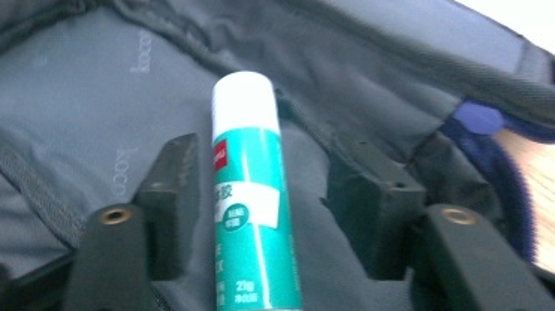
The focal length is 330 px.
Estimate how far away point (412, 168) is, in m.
0.129
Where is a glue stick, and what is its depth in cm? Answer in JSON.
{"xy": [258, 293], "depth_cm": 7.5}
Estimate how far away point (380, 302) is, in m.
0.107
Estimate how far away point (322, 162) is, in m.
0.134
